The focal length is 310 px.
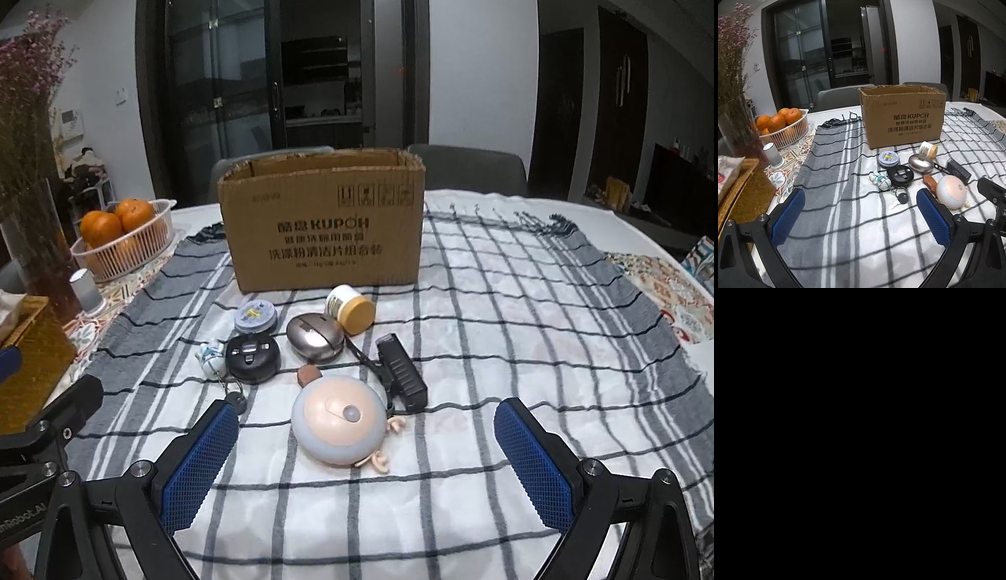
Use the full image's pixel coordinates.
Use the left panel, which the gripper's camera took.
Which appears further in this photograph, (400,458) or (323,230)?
(323,230)

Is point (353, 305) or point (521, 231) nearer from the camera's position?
point (353, 305)

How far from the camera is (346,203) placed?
32.6 centimetres

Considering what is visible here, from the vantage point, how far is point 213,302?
360 millimetres

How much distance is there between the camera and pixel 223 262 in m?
0.476

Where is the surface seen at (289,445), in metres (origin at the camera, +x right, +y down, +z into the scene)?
(-0.054, 0.121, 0.219)

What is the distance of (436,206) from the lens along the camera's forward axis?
0.650 metres

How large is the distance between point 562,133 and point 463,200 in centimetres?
277.1

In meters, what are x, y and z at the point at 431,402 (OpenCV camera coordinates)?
(0.064, 0.096, 0.249)

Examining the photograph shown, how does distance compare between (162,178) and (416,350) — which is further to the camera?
(162,178)

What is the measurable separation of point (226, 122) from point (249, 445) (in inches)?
68.50

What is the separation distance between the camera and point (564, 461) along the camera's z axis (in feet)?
0.197

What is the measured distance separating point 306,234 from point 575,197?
3078 mm

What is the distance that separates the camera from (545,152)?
2569 millimetres

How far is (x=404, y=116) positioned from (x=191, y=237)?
1.435 metres

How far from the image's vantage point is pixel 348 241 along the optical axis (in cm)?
35.3

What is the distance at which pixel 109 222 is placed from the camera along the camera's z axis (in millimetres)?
422
